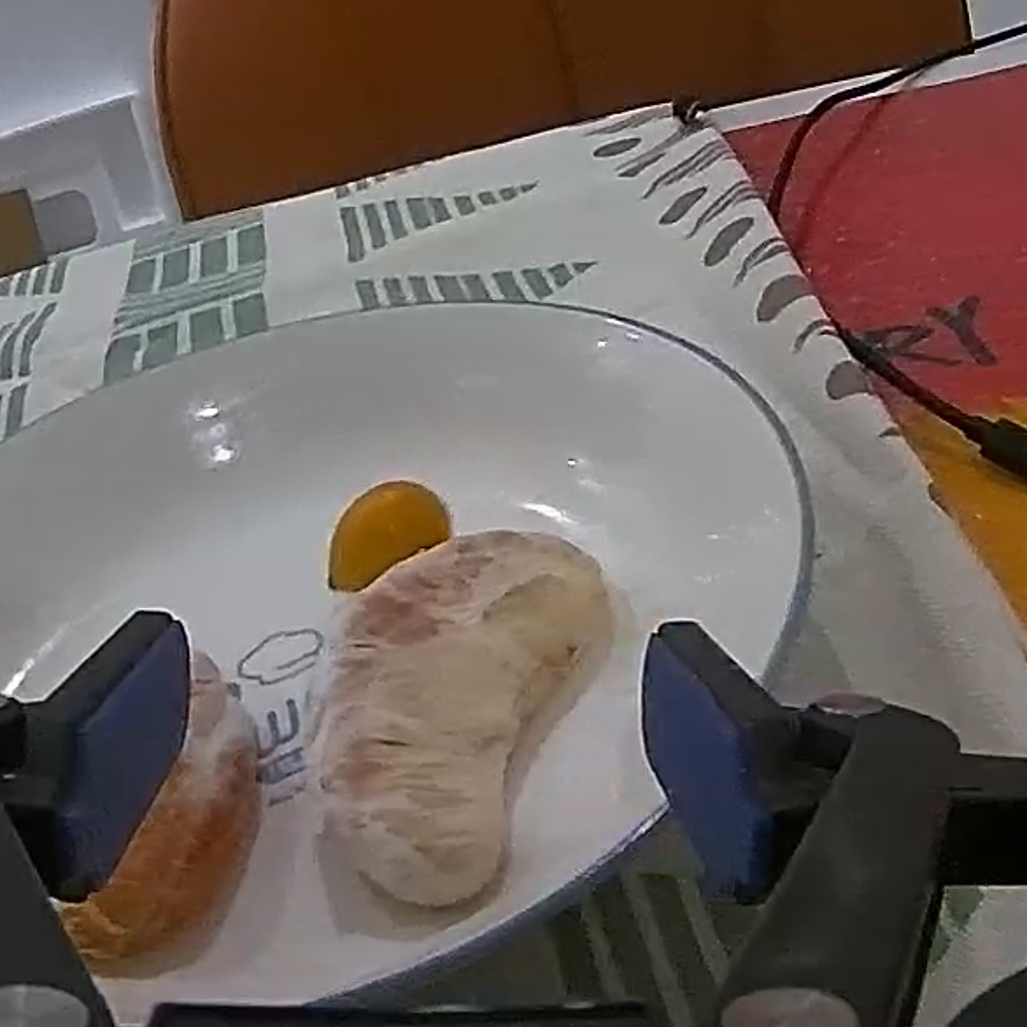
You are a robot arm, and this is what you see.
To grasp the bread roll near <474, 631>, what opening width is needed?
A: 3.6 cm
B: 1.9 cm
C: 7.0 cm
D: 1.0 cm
A
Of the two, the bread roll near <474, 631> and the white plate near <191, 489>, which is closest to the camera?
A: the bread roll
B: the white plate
A
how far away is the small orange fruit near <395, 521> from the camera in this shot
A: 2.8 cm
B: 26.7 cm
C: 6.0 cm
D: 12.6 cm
B
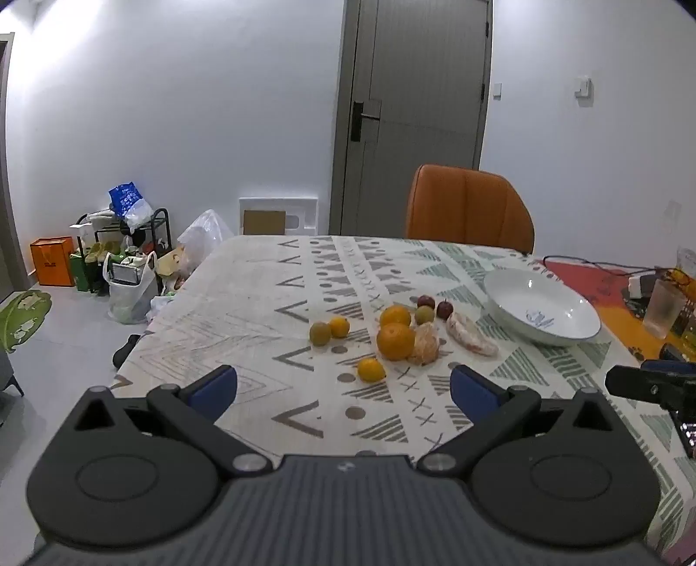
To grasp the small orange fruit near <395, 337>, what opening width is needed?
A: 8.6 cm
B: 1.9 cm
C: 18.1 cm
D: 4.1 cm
D
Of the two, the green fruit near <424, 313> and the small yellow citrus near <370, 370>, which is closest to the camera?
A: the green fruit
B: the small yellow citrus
B
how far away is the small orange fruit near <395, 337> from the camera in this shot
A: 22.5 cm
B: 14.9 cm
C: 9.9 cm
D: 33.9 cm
D
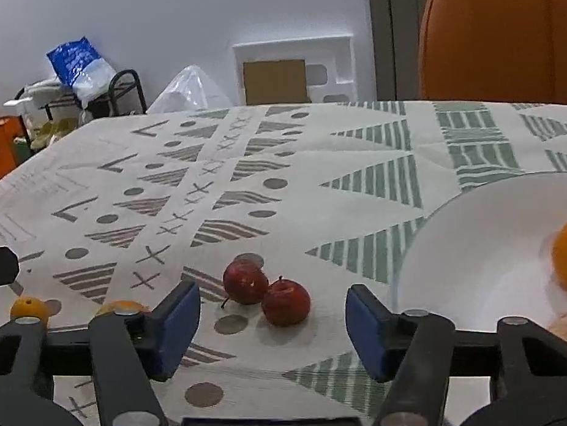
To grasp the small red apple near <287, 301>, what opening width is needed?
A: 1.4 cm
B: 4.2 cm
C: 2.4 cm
C
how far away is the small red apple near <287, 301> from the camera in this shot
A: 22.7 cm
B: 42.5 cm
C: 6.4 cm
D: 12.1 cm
A
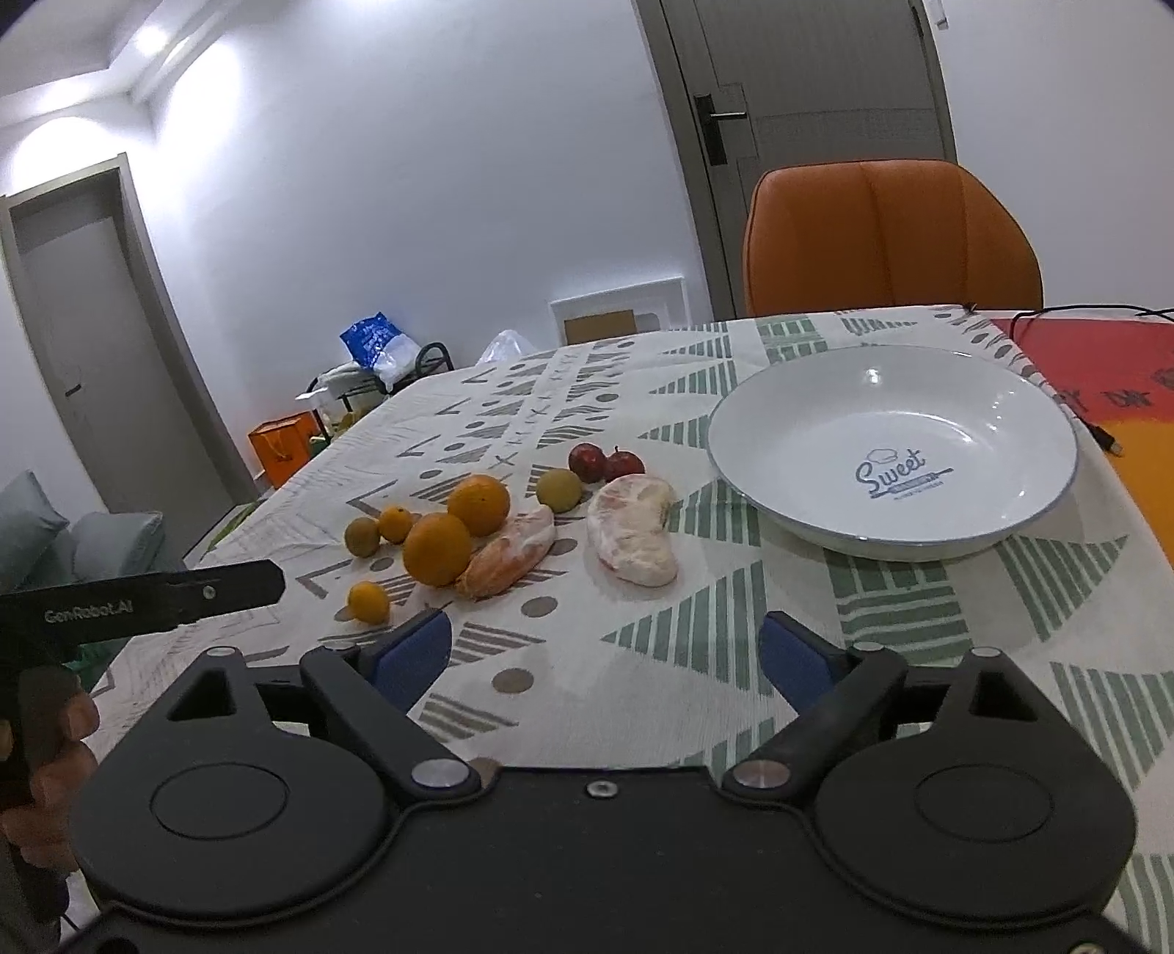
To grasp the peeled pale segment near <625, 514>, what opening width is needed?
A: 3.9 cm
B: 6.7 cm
A
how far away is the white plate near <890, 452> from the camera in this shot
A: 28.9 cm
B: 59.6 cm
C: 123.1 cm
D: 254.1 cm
A
